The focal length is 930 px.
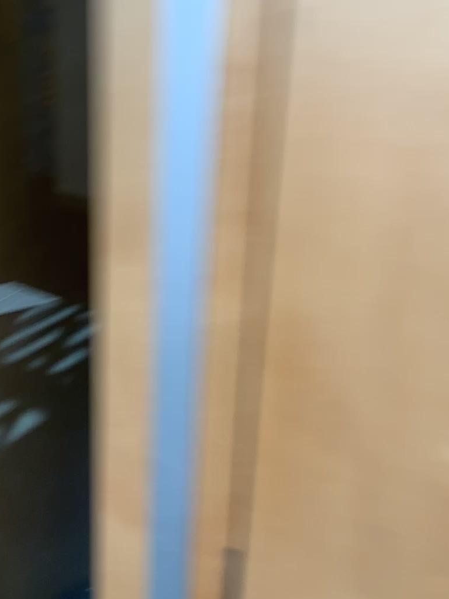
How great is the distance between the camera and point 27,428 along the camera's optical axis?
1.46m

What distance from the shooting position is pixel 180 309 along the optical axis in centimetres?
63

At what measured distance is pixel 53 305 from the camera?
4.23 feet

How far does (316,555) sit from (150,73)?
339 mm

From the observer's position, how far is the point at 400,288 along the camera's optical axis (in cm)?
54

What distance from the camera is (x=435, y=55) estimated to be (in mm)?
478

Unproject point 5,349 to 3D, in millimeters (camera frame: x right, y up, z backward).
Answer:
(-275, -63, -1156)

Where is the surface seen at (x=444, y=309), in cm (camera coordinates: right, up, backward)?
(12, -1, -53)

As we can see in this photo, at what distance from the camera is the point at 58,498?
158cm

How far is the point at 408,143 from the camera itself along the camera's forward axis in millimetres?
503

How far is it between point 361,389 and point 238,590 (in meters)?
0.21

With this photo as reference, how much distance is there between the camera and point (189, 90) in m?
0.57

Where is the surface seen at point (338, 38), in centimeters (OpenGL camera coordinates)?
(6, 14, -50)

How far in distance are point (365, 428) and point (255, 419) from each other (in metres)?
0.08

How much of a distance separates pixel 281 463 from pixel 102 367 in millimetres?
186

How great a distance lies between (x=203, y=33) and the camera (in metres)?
0.55
